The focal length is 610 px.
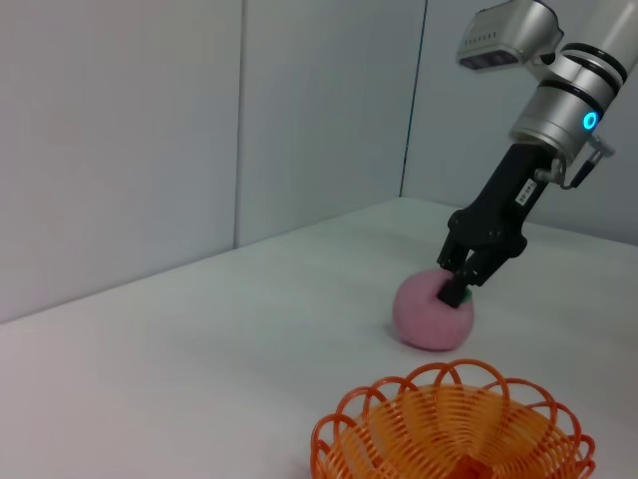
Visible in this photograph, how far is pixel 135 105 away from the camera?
0.518 m

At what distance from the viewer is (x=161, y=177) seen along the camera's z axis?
0.560 m

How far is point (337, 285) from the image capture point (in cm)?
59.7

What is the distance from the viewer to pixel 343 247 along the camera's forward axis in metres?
0.707

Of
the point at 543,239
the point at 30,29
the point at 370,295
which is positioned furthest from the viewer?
the point at 543,239

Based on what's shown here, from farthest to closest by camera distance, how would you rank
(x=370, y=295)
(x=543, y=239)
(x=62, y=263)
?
(x=543, y=239), (x=370, y=295), (x=62, y=263)

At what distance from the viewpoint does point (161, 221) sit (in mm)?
574

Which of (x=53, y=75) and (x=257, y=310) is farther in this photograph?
(x=257, y=310)

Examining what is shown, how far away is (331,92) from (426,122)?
0.738 feet

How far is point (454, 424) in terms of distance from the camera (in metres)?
0.354

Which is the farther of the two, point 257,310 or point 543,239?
point 543,239

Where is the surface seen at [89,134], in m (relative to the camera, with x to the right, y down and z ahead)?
(-0.178, -0.087, 0.490)

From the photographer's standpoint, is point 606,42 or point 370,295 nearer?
point 606,42

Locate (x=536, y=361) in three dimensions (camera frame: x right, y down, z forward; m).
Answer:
(0.176, 0.093, 0.480)

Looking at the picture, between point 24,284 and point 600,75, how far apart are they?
45.8 cm

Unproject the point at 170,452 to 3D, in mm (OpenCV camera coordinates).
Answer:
(-80, 119, 346)

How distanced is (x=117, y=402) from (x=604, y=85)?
0.397 metres

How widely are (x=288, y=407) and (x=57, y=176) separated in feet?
0.841

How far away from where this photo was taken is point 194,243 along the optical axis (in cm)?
61.8

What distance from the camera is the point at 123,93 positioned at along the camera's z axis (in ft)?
1.655

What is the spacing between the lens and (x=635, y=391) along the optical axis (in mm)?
446

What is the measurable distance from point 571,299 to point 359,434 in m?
0.368

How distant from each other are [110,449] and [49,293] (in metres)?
0.199
